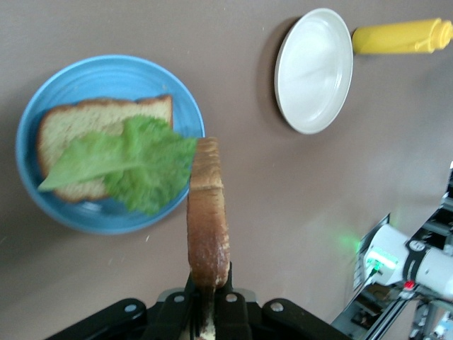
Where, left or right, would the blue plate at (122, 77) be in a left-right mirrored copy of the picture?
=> Right
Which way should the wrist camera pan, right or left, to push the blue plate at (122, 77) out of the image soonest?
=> Right
